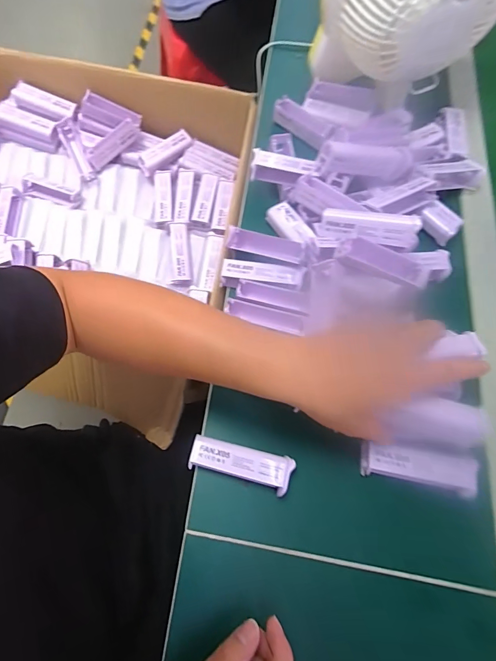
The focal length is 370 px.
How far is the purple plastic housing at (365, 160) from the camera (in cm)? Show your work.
Endpoints: (317, 160), (413, 167)
Physical span ≈ 12.3 cm
Apparent span = √((413 − 317)² + (167 − 160)²) = 96 px
Depth = focal length × physical span / apparent span = 370 × 12.3 / 96 = 47.4 cm
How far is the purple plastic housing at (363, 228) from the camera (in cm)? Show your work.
Endpoints: (317, 225), (418, 234)
Physical span ≈ 11.6 cm
Apparent span = √((418 − 317)² + (234 − 225)²) = 101 px
Depth = focal length × physical span / apparent span = 370 × 11.6 / 101 = 42.5 cm
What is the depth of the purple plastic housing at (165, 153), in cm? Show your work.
Endpoints: (140, 168), (192, 138)
Physical span ≈ 10.5 cm
Apparent span = √((192 − 140)² + (168 − 138)²) = 60 px
Depth = focal length × physical span / apparent span = 370 × 10.5 / 60 = 64.8 cm
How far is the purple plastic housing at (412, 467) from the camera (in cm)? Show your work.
Endpoints: (360, 462), (477, 477)
Physical span ≈ 11.8 cm
Apparent span = √((477 − 360)² + (477 − 462)²) = 118 px
Depth = focal length × physical span / apparent span = 370 × 11.8 / 118 = 37.0 cm
